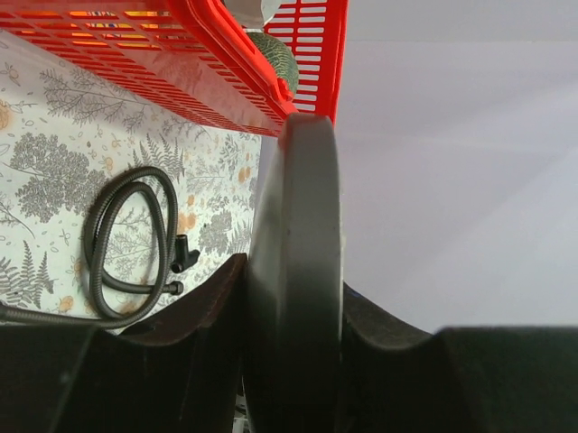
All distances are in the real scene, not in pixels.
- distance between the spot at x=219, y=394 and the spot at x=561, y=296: 99.9 centimeters
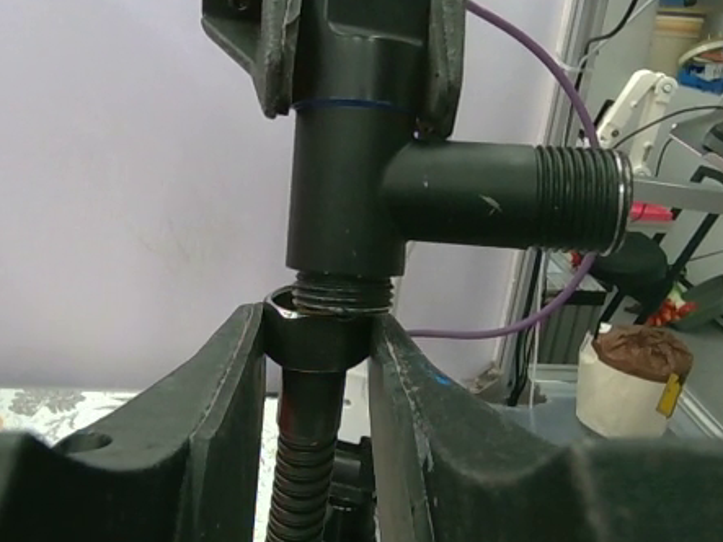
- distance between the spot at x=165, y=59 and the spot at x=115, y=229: 22.2 centimeters
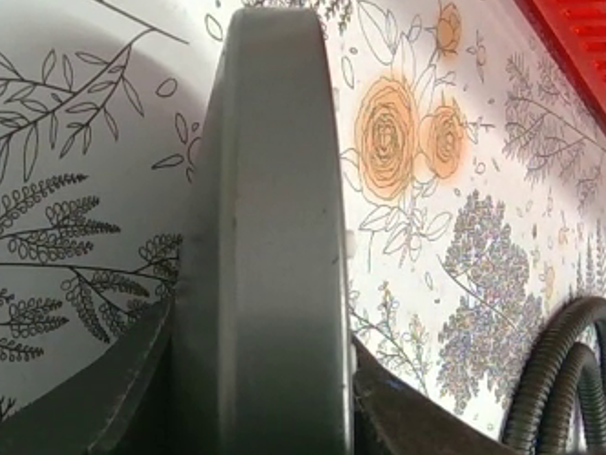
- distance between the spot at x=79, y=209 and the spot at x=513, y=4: 23.0 centimeters
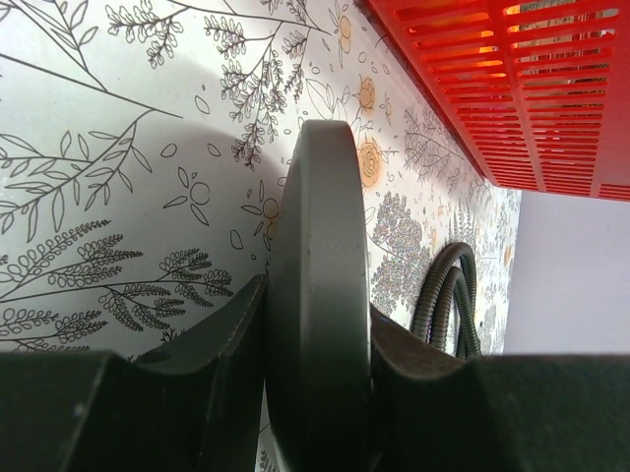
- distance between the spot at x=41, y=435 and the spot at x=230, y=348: 5.1 centimeters
